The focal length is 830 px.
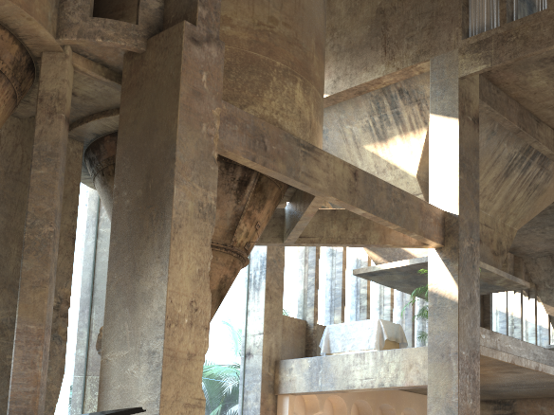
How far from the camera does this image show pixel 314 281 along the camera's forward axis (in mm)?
18486

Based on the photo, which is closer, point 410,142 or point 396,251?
point 410,142

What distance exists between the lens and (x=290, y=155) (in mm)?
11970

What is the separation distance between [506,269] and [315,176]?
14.7 m

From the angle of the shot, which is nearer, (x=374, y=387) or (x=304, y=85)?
(x=304, y=85)

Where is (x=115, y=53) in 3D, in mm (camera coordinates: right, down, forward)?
(-1926, -1803, 10333)

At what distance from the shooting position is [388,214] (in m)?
13.5

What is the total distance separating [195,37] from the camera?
9.73 meters

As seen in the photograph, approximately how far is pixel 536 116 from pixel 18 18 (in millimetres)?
11986

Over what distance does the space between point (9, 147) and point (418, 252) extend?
944cm

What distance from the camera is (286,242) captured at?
1478 cm

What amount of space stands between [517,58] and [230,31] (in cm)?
549

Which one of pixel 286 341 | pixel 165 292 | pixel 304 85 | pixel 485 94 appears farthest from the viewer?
pixel 286 341

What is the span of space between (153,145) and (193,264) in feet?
4.77

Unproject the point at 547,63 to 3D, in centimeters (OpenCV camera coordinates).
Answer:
(501, -263, 1606)

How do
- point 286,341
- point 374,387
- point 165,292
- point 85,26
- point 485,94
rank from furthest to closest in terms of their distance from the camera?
point 286,341 → point 485,94 → point 374,387 → point 85,26 → point 165,292

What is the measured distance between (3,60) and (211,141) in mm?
2535

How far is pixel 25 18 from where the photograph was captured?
31.1ft

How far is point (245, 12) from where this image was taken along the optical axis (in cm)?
1221

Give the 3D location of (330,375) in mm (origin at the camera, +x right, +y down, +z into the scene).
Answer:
(1055, 3287, 16087)

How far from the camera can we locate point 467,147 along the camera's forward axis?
15.3m

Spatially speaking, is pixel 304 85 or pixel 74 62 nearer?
pixel 74 62

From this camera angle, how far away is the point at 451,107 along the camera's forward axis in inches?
608
